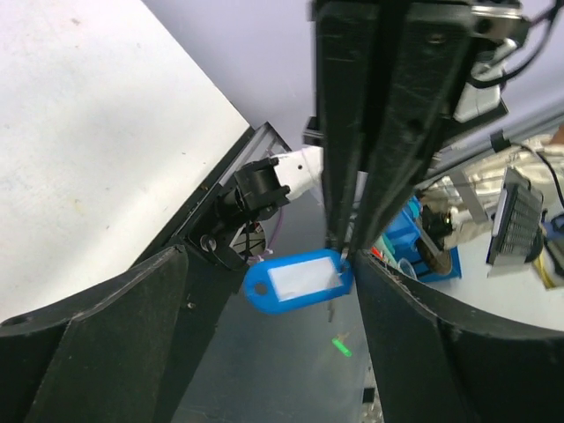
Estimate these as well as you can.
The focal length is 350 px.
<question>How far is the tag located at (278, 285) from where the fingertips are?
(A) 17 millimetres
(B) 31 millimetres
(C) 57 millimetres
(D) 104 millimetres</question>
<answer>(A) 17 millimetres</answer>
